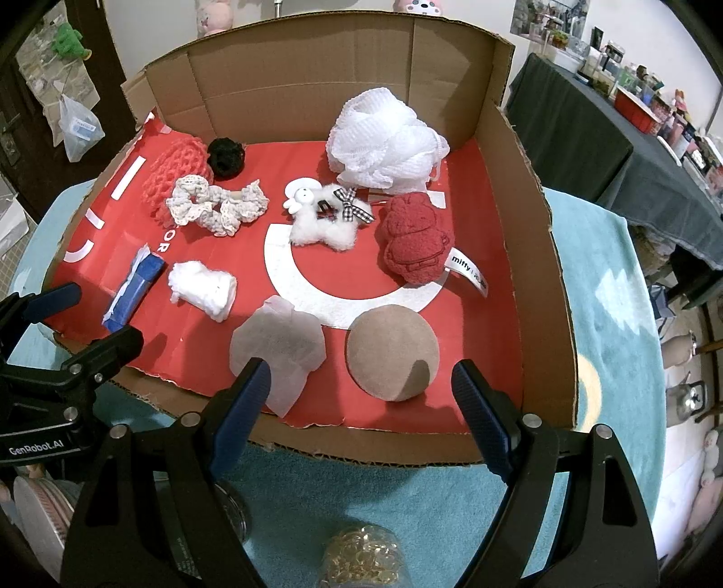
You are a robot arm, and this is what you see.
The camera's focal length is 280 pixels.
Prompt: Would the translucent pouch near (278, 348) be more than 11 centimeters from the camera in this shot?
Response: Yes

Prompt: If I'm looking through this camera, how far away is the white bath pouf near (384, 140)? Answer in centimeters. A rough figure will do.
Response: 17 centimeters

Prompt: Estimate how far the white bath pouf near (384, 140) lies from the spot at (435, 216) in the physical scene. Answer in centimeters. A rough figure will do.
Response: 7 centimeters

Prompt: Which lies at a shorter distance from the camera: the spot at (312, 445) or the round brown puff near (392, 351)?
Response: The spot at (312, 445)

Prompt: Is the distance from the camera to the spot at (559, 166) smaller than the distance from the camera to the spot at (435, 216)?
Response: No

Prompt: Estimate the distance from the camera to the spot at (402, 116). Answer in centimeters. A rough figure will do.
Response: 17 centimeters

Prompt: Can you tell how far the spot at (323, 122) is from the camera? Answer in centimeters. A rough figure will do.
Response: 24 centimeters

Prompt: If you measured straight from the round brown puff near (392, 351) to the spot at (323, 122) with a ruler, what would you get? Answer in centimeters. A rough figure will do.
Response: 22 centimeters

